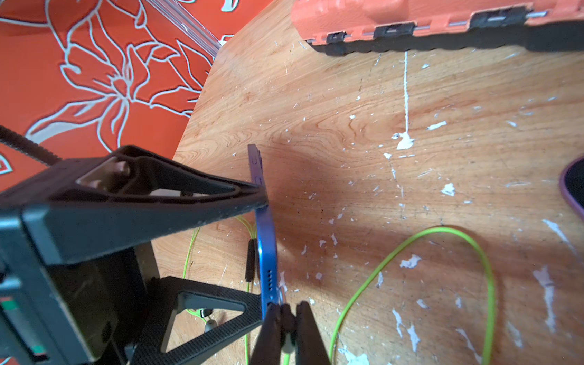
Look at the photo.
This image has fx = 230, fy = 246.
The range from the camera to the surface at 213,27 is 63.9 cm.
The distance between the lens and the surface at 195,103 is 66.2 cm.
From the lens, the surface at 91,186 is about 9.5 cm away.
